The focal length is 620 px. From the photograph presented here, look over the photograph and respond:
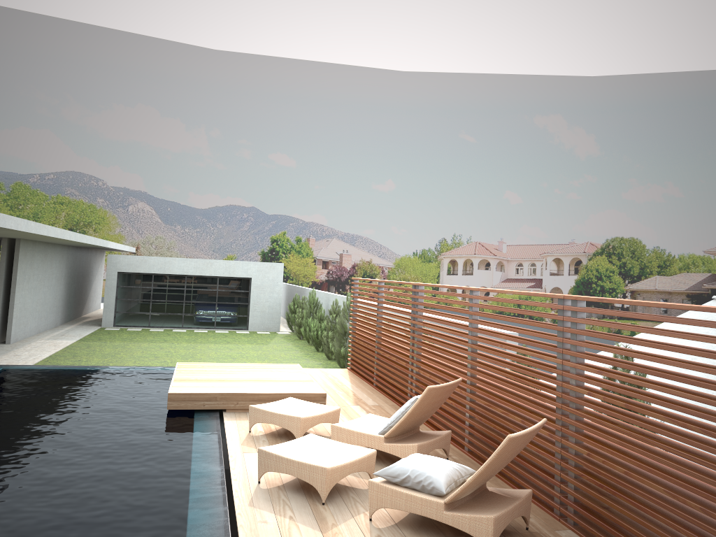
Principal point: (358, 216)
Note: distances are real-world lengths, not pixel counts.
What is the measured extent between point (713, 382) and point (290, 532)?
2.91 m

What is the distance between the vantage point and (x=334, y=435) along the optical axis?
6.23 m

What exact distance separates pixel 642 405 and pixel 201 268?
868 inches

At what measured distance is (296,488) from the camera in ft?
17.1

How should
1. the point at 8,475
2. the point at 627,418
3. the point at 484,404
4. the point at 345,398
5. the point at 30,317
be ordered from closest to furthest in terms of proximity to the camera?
the point at 627,418 < the point at 8,475 < the point at 484,404 < the point at 345,398 < the point at 30,317

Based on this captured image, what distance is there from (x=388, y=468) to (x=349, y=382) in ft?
19.3

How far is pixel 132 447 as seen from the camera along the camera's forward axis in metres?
6.17

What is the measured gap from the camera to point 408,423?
5946 mm

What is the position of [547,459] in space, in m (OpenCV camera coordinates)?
(1.58, 2.02, 5.15)

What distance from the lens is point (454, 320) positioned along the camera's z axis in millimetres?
10636

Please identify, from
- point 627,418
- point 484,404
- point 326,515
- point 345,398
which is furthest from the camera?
point 345,398

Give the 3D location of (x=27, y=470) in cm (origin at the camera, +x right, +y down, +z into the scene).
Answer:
(-286, 220, 535)

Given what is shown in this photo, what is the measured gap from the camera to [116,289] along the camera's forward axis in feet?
78.3

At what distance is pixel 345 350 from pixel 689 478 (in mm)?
12070

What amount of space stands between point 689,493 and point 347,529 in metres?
2.26

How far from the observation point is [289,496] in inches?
198

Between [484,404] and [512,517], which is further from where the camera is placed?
[484,404]

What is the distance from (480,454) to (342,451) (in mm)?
1556

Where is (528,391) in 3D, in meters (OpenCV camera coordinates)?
(1.48, 1.52, 5.37)

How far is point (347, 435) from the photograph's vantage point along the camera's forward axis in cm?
614

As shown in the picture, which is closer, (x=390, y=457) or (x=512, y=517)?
(x=512, y=517)

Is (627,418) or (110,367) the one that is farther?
(110,367)

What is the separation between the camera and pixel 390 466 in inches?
182
